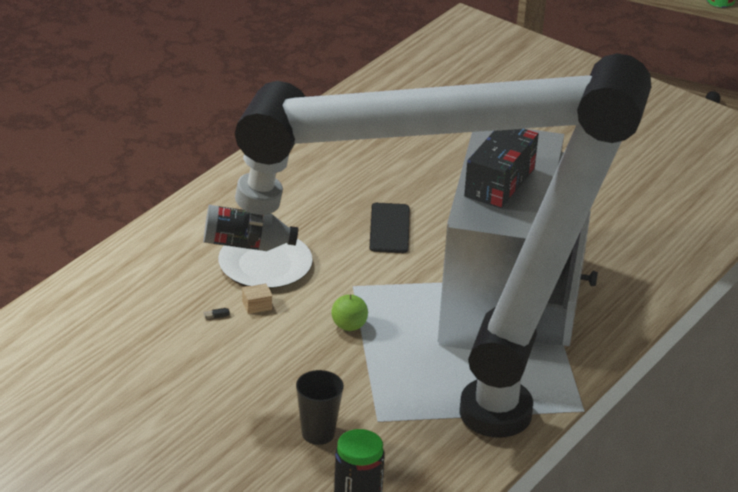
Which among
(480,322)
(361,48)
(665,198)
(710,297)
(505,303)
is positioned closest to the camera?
(710,297)

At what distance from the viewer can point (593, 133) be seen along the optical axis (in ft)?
8.687

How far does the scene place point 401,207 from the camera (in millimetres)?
3492

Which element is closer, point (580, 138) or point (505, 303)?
point (580, 138)

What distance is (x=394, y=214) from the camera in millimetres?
3476

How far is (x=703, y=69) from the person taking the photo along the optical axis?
540.4 centimetres

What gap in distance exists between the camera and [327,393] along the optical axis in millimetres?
2990

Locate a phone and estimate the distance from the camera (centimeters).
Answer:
(389,227), 344.1 centimeters

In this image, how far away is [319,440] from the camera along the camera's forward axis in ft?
9.762

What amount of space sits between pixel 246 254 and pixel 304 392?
45.7cm

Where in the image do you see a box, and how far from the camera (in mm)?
(500, 166), 3062 mm

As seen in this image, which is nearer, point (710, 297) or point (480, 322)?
point (710, 297)

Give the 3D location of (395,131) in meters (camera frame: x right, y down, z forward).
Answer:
(0.038, -0.165, 2.760)

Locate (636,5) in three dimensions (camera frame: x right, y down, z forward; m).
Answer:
(0.797, -0.715, 5.684)

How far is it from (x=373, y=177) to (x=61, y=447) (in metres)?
0.905

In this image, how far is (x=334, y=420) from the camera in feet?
9.715

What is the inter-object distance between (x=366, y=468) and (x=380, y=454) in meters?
0.029

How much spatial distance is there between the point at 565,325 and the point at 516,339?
25.3 centimetres

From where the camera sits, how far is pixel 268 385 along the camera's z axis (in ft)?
10.144
